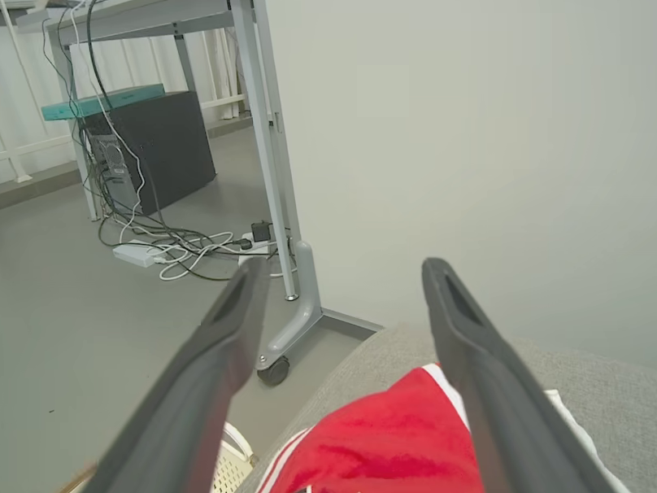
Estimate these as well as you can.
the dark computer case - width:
490 mm
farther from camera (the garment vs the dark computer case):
the dark computer case
